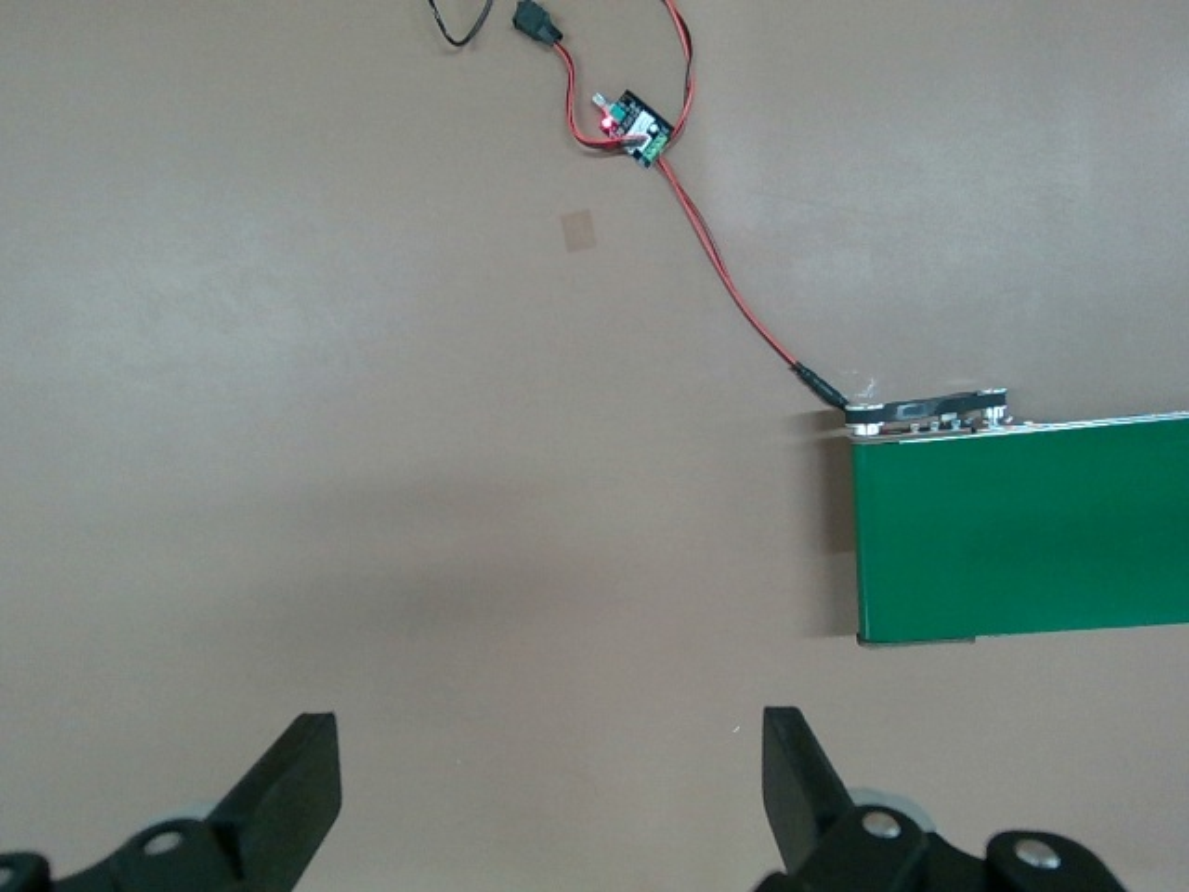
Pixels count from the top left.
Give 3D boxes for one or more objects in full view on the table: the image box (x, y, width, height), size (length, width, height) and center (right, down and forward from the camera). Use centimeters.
small circuit board: [845, 388, 162, 49]; [12.2, 2.8, 6.3]; [24.3, -2.5, 53.4] cm

